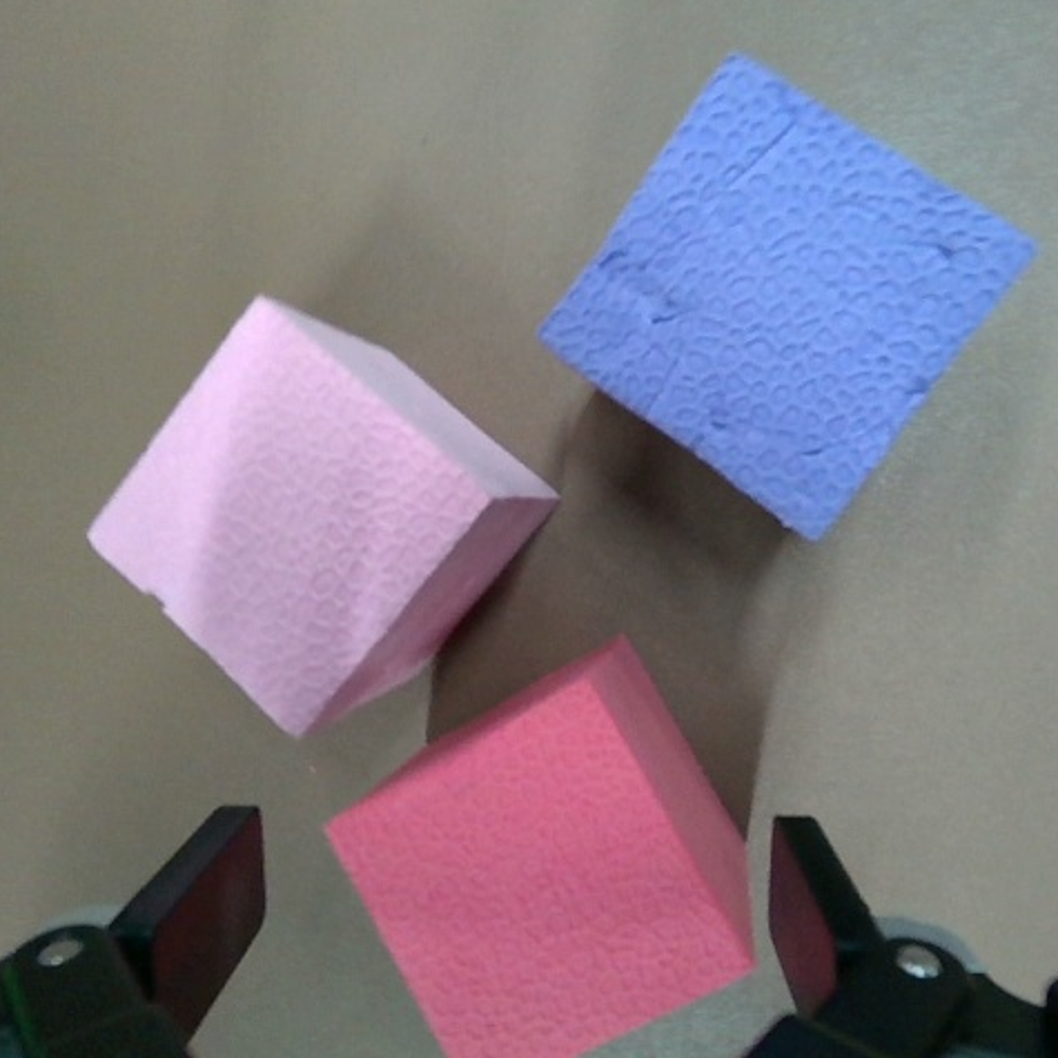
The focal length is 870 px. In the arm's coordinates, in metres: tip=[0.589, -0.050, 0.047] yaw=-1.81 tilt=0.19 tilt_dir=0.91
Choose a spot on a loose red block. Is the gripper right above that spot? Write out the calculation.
Loose red block: at (542, 883)
Where the gripper would land: (518, 859)
Error right in the image ≈ 0.007 m
Error up in the image ≈ -0.001 m
Image right, in the arm's axes = (cos(yaw), sin(yaw)) = (cos(-1.81), sin(-1.81)) = (-0.237, -0.972)
Image up, in the arm's axes = (-sin(yaw), cos(yaw)) = (0.972, -0.237)
Move = error right * image right + error up * image up = 0.007 * (-0.237, -0.972) + (-0.001) * (0.972, -0.237) = (-0.003, -0.007) m
Target = tip + move = (0.589, -0.050) + (-0.003, -0.007) = (0.586, -0.057) m
Length of the move = sqrt((-0.003)^2 + (-0.007)^2) = 0.008 m
Lined up (within 0.02 m)? 0.008 < 0.02, so yes
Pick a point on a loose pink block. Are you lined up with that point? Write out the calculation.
Loose pink block: at (310, 513)
Where the gripper would land: (518, 859)
Error right in the image ≈ -0.036 m
Error up in the image ≈ 0.066 m
Image right, in the arm's axes = (cos(yaw), sin(yaw)) = (cos(-1.81), sin(-1.81)) = (-0.237, -0.972)
Image up, in the arm's axes = (-sin(yaw), cos(yaw)) = (0.972, -0.237)
Move = error right * image right + error up * image up = -0.036 * (-0.237, -0.972) + 0.066 * (0.972, -0.237) = (0.073, 0.019) m
Target = tip + move = (0.589, -0.050) + (0.073, 0.019) = (0.662, -0.031) m
Length of the move = sqrt(0.073^2 + 0.019^2) = 0.075 m
Lined up (within 0.02 m)? 0.075 >= 0.02, so no
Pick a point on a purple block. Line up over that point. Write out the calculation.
Purple block: at (789, 290)
Where the gripper would land: (518, 859)
Error right in the image ≈ 0.051 m
Error up in the image ≈ 0.102 m
Image right, in the arm's axes = (cos(yaw), sin(yaw)) = (cos(-1.81), sin(-1.81)) = (-0.237, -0.972)
Image up, in the arm's axes = (-sin(yaw), cos(yaw)) = (0.972, -0.237)
Move = error right * image right + error up * image up = 0.051 * (-0.237, -0.972) + 0.102 * (0.972, -0.237) = (0.087, -0.074) m
Target = tip + move = (0.589, -0.050) + (0.087, -0.074) = (0.676, -0.124) m
Length of the move = sqrt(0.087^2 + (-0.074)^2) = 0.114 m
Lined up before moving (within 0.02 m)? 0.114 >= 0.02, so no
